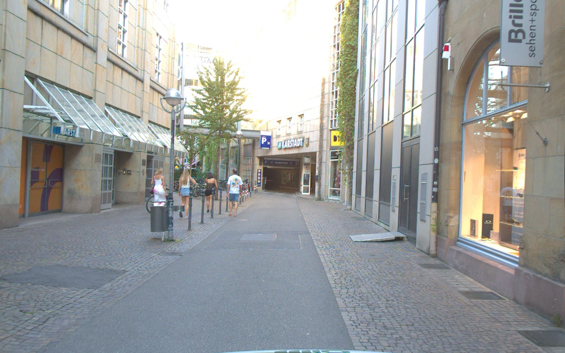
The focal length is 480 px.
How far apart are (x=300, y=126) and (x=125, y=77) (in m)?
19.0

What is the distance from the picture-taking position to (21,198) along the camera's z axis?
12223mm

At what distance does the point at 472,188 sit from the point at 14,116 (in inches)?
424

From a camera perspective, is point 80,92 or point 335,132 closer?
point 80,92

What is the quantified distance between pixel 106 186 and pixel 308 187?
29.7m

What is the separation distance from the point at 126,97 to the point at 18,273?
13617 mm

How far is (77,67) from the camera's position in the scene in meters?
15.3

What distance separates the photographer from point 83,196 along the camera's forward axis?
16596 millimetres

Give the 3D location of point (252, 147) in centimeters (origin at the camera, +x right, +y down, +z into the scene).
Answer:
(-344, -245, 4713)

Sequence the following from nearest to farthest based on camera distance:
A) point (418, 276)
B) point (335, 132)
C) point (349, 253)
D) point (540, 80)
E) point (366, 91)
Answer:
1. point (540, 80)
2. point (418, 276)
3. point (349, 253)
4. point (366, 91)
5. point (335, 132)

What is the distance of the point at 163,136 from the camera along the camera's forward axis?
927 inches

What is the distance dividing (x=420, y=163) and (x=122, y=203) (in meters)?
15.5

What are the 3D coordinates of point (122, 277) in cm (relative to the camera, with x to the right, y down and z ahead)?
(-256, 154, 740)

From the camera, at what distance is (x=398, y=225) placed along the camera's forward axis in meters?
12.7

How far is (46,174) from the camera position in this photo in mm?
15462

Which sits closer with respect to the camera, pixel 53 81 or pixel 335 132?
pixel 53 81

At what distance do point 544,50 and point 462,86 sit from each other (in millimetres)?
3288

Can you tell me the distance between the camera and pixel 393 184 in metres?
13.4

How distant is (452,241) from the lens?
8.90 m

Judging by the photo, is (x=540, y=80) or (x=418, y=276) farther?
(x=418, y=276)

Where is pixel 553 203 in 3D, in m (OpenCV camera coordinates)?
(3.07, 0.33, 5.48)

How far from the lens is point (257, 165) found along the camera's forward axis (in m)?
46.5

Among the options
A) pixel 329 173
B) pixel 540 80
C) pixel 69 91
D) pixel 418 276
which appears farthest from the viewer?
pixel 329 173
